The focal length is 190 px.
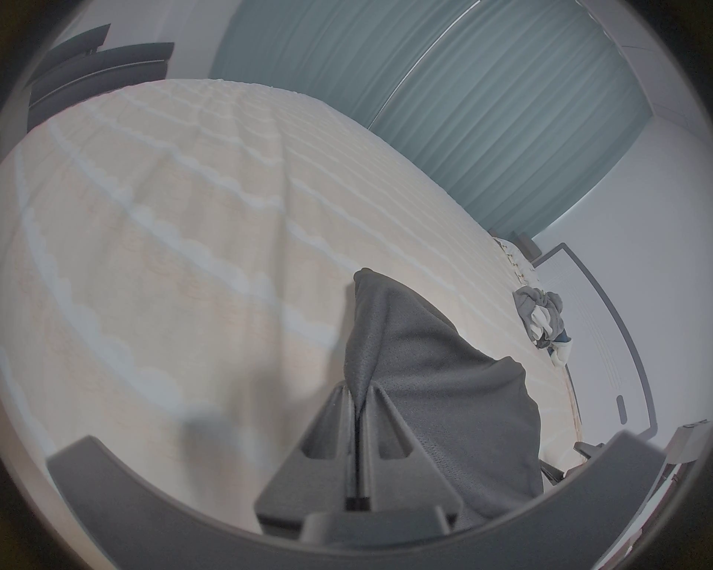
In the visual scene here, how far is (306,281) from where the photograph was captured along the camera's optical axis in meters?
0.140

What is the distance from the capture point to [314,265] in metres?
0.152

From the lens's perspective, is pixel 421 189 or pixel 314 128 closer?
pixel 314 128

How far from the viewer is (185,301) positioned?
8.4 centimetres

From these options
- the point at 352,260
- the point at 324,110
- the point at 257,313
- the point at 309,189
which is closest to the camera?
the point at 257,313

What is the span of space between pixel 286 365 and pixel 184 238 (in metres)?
0.107

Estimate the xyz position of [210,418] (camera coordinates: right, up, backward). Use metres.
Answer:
(-0.068, -0.062, -0.065)

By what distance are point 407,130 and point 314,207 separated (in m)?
1.447

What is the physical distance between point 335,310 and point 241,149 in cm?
21.7

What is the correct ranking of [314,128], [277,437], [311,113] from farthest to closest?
[311,113]
[314,128]
[277,437]

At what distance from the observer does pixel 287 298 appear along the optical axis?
12.3 centimetres

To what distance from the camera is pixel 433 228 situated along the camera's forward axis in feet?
1.282

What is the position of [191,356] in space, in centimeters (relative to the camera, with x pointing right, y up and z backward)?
(-8.1, -3.5, -7.4)

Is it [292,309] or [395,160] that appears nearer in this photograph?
[292,309]

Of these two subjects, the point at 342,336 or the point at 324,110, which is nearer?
the point at 342,336

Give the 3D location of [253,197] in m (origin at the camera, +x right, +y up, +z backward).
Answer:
(-0.091, 0.078, -0.149)

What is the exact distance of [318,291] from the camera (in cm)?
14.1

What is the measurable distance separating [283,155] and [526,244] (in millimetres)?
1927

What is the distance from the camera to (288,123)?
12.30 inches

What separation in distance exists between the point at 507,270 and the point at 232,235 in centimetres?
107.6

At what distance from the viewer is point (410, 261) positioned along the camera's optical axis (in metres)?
0.245

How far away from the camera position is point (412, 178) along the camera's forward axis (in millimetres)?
632

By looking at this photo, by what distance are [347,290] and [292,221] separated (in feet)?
0.259
